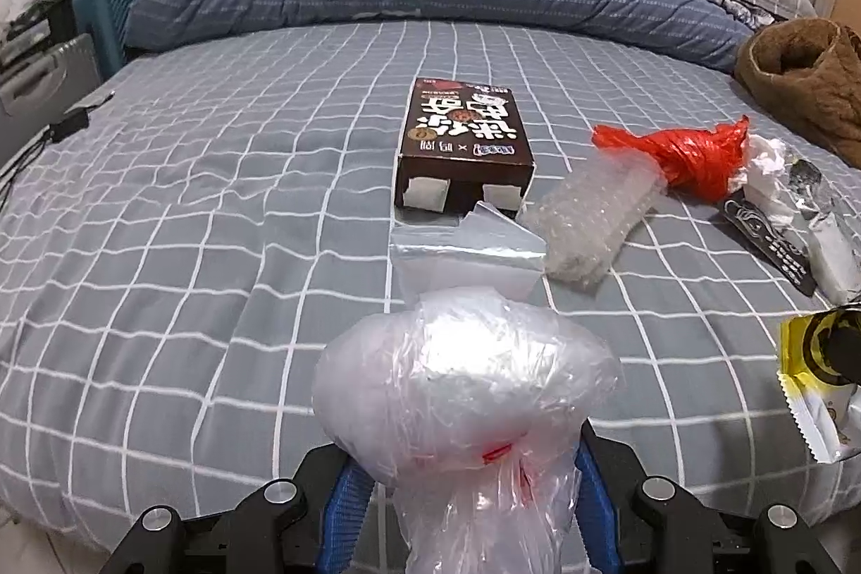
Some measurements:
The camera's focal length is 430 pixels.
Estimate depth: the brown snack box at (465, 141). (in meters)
Looking through the camera, the brown snack box at (465, 141) is about 0.287 m away.

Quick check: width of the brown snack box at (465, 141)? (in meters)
To grasp the brown snack box at (465, 141), the gripper must open about 0.090 m.

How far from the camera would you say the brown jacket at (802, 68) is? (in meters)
From the lens, the brown jacket at (802, 68) is about 0.558 m away.

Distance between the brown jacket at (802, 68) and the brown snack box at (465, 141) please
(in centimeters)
The segment joining the brown jacket at (802, 68) and the brown snack box at (465, 141) has a length of 79.2 cm.

